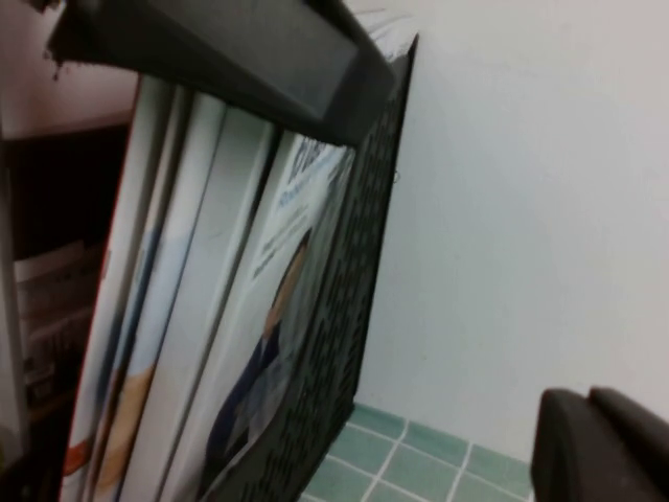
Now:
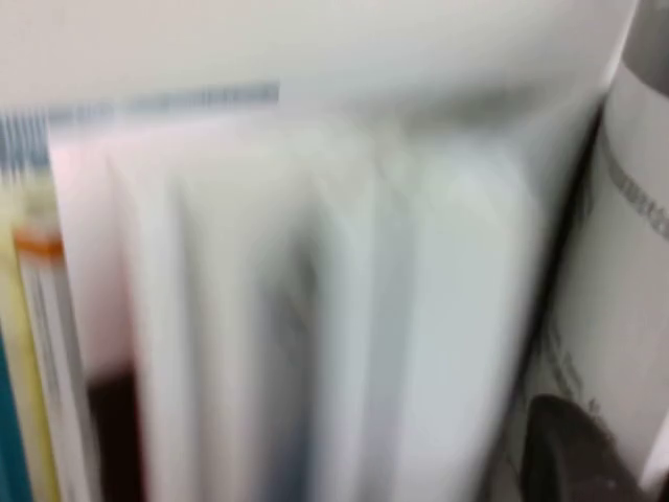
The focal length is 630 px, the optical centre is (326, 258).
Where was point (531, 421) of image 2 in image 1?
on the gripper
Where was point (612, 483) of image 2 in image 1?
on the gripper
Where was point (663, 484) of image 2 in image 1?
on the gripper
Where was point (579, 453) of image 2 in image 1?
on the gripper
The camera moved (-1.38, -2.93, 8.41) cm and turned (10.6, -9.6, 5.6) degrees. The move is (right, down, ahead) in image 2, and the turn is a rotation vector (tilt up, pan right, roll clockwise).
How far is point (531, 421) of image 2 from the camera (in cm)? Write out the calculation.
Match in image 1: it moves with the camera, so can't triangulate
Depth by eye ≈ 11.0 cm
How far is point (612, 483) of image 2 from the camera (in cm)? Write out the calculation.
Match in image 1: it moves with the camera, so can't triangulate
Depth by eye ≈ 8.1 cm
